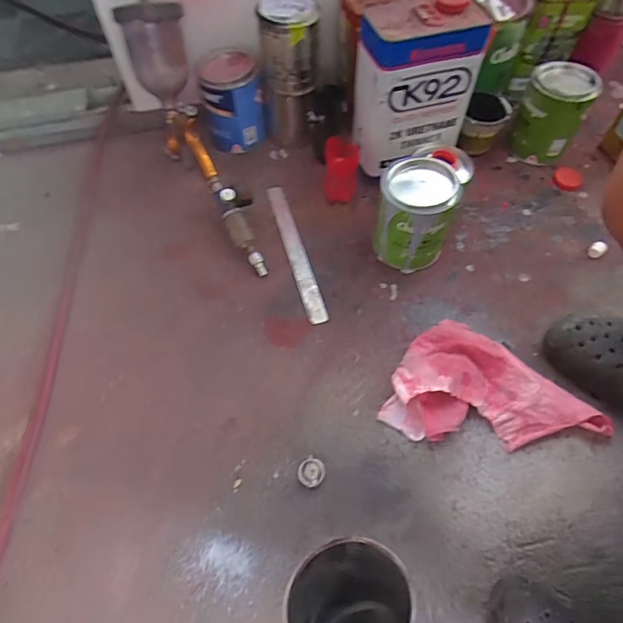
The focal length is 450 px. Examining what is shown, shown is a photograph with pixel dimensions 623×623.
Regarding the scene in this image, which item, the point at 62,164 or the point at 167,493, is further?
the point at 62,164

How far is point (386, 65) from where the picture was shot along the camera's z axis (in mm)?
633

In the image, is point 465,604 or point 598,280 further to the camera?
point 598,280

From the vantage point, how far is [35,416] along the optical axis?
58.8 cm

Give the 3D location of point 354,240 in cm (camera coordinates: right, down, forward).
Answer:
(7.0, -11.5, 73.2)

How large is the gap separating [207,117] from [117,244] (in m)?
0.279

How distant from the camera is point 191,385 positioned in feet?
1.990

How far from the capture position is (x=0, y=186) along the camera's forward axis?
82.3cm

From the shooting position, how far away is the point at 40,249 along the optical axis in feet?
2.512

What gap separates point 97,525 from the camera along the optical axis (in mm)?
519

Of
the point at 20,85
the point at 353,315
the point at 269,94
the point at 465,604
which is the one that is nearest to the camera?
the point at 465,604

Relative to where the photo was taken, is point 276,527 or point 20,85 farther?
point 20,85

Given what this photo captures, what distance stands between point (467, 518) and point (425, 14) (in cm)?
66.3

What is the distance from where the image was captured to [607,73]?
988mm

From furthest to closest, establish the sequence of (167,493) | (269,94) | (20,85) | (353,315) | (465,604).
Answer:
(20,85)
(269,94)
(353,315)
(167,493)
(465,604)

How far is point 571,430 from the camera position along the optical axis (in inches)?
22.08

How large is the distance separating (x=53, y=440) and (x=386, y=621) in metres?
0.458

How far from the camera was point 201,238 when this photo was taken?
2.572 feet

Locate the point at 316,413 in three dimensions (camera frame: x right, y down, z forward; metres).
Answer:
(0.006, 0.133, 0.586)

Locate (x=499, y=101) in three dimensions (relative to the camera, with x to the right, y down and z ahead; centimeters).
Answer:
(33.3, -37.2, 79.5)

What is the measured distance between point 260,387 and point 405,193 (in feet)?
1.075

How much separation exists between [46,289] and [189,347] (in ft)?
0.932

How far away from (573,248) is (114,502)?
76.3cm
